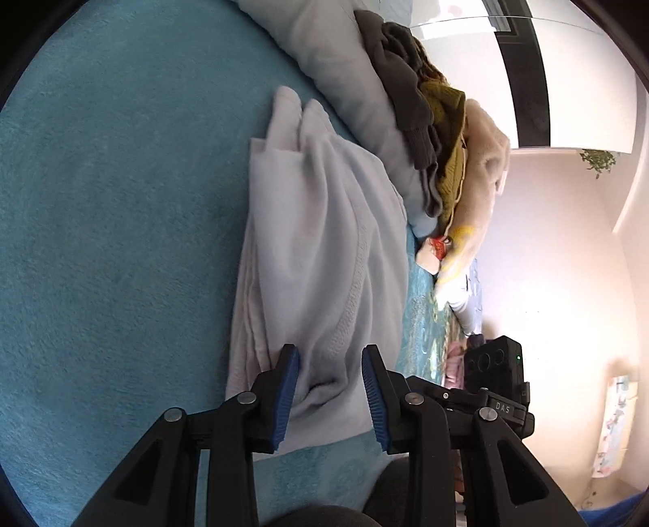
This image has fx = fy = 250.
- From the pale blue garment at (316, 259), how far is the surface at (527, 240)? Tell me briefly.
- Best guess: 2.733 meters.
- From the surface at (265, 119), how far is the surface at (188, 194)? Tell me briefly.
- Best guess: 0.085 meters.
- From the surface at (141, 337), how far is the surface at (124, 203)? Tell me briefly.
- Best guess: 0.061 meters.
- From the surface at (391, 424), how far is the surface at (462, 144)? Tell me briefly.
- Best guess: 0.456 meters.
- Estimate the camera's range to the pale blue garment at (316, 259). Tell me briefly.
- Estimated at 0.135 meters.
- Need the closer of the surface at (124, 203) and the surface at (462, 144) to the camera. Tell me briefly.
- Should be the surface at (124, 203).
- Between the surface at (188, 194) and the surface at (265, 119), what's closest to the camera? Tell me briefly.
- The surface at (188, 194) is in front.
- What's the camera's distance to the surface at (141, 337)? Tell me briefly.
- That's 0.086 meters.
